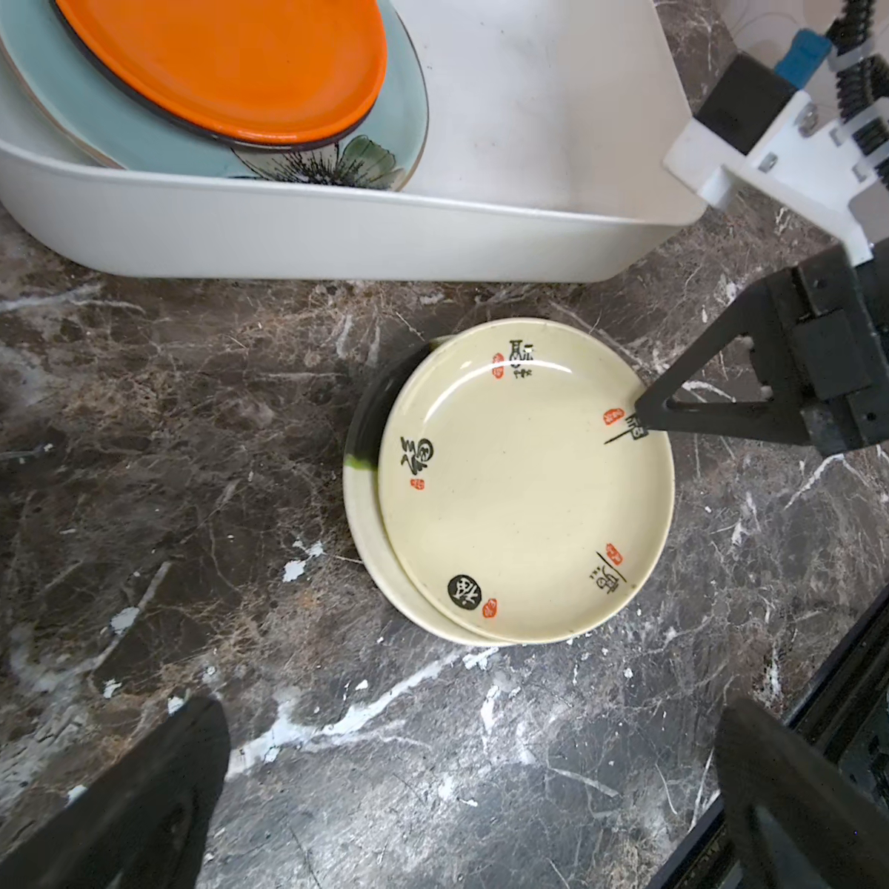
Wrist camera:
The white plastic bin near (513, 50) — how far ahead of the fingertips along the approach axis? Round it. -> About 39 centimetres, forward only.
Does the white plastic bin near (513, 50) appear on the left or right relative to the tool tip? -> Right, I think.
